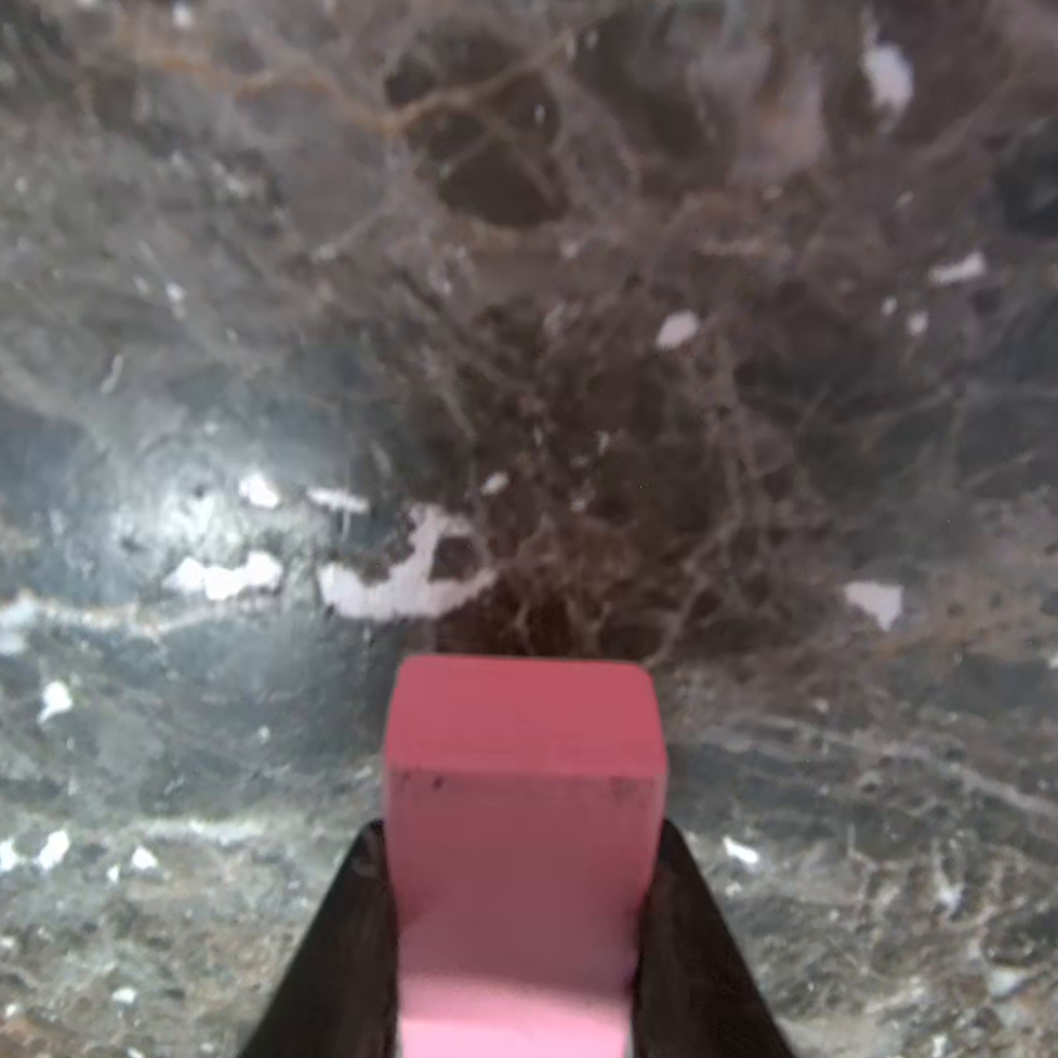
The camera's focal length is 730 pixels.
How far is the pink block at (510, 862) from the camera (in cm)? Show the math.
Actual span ~ 2.8 cm
Endpoints: (387, 861), (652, 864)
Apparent span = sqrt((652 - 387)**2 + (864 - 861)**2) = 265 px
Depth = focal length * actual span / apparent span = 730 * 2.8 / 265 = 7.7 cm
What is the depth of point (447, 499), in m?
0.084
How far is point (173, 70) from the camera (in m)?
0.069
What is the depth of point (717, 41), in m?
0.067
